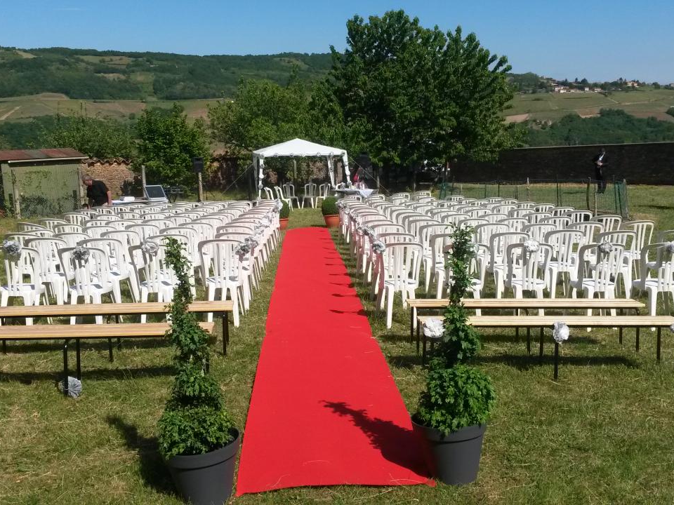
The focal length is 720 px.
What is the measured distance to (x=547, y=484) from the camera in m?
4.05

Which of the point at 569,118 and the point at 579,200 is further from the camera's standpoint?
the point at 569,118

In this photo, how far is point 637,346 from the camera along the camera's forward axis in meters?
6.44

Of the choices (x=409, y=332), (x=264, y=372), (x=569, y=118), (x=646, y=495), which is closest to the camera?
(x=646, y=495)

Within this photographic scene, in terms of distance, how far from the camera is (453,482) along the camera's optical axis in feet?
13.2

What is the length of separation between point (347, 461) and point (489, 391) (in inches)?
37.9

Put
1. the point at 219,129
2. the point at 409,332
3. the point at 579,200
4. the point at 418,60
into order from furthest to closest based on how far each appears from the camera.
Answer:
1. the point at 219,129
2. the point at 418,60
3. the point at 579,200
4. the point at 409,332

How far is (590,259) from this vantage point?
27.9ft

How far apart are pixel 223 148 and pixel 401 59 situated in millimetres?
13595

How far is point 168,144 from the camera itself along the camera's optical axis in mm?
25502

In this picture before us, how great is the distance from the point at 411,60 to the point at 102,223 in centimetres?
2169

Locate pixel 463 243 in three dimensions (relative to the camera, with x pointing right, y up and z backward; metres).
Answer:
(0.78, 0.05, -4.47)

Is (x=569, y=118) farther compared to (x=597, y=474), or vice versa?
(x=569, y=118)

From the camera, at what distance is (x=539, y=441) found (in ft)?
15.2

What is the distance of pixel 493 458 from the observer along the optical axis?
4.38m

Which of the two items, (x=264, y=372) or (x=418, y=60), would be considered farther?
(x=418, y=60)

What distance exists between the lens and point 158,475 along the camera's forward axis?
428 centimetres

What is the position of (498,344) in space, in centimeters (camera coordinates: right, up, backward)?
(152, -87, -683)

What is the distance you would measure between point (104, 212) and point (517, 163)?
24.0 meters

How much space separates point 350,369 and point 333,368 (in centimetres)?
14

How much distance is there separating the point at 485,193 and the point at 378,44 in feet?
54.3

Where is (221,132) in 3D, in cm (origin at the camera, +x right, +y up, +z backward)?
(-595, 621, -3738)

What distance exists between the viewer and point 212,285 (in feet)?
26.1
